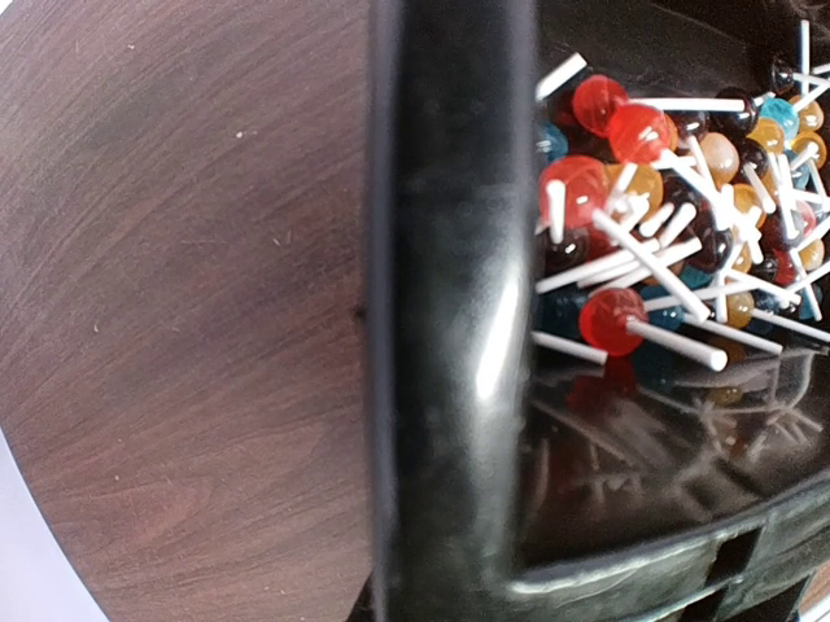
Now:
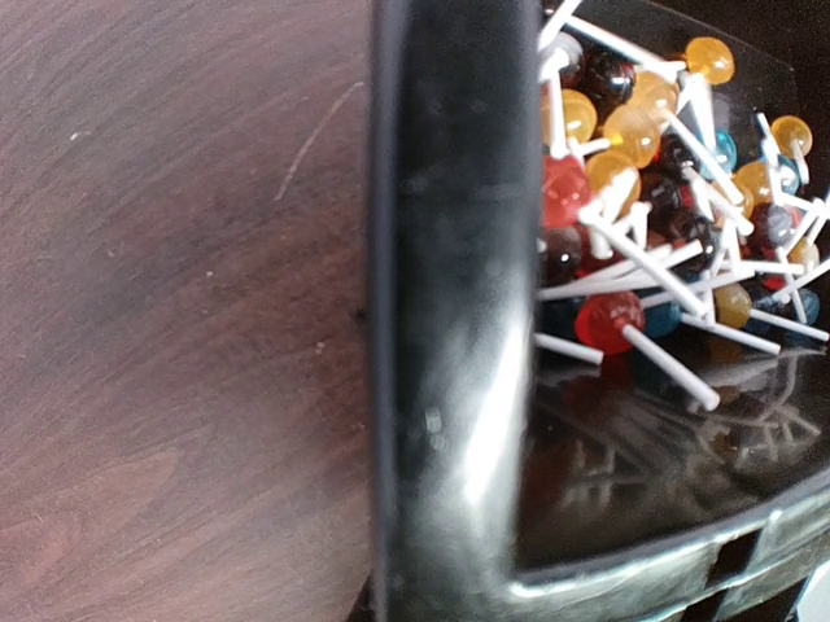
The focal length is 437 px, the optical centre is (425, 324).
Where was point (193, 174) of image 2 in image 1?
[360, 175]
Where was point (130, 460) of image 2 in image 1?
[275, 432]
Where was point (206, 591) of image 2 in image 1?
[327, 562]
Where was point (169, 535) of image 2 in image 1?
[301, 505]
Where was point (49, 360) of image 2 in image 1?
[204, 335]
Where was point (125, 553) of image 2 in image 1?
[252, 520]
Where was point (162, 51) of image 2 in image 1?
[325, 63]
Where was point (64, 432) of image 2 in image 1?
[210, 402]
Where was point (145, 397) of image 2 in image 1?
[300, 373]
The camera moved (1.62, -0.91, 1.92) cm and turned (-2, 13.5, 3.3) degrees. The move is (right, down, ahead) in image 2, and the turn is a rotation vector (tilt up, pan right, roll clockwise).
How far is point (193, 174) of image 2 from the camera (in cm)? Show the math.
In image 1: (360, 175)
Lens distortion: too large to triangulate
Depth by eye ≈ 14.2 cm
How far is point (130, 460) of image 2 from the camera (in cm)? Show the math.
In image 1: (275, 432)
Lens distortion: too large to triangulate
Depth by eye ≈ 14.9 cm
